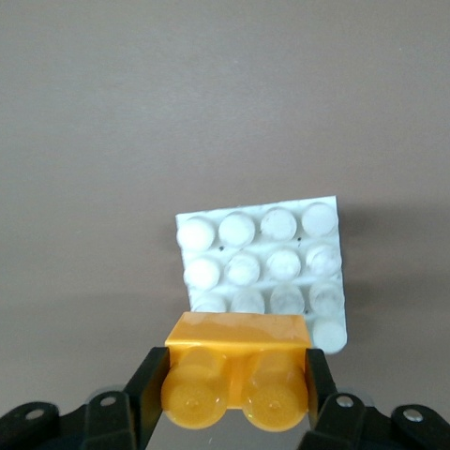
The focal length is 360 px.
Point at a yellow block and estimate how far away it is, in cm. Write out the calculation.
Pixel: (234, 360)
Edge pixels: (170, 369), (303, 373)
Size in pixels = sqrt((303 - 170)^2 + (373 - 369)^2) = 133 px
Real size: about 5.2 cm
Distance from the camera = focal length * real size / size in pixels = 360 * 5.2 / 133 = 14.1 cm
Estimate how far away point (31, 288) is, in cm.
30.7
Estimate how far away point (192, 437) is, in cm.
33.6
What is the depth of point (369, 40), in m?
0.271
